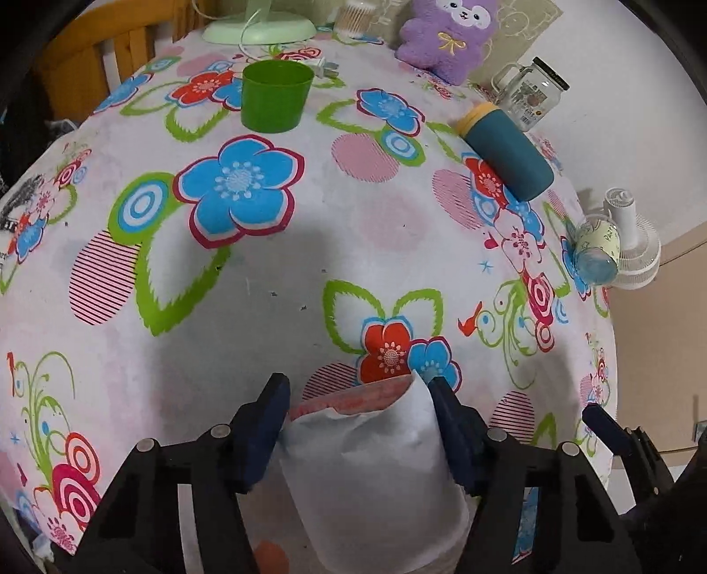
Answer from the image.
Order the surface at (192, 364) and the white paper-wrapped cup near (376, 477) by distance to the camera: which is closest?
The white paper-wrapped cup near (376, 477).
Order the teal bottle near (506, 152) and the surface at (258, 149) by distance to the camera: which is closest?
The surface at (258, 149).
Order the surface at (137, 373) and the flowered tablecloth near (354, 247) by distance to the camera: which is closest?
The surface at (137, 373).
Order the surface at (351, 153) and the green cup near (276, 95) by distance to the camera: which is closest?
The green cup near (276, 95).
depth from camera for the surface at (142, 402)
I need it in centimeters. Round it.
10 cm.
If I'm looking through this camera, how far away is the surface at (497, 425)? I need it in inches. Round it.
6 in.
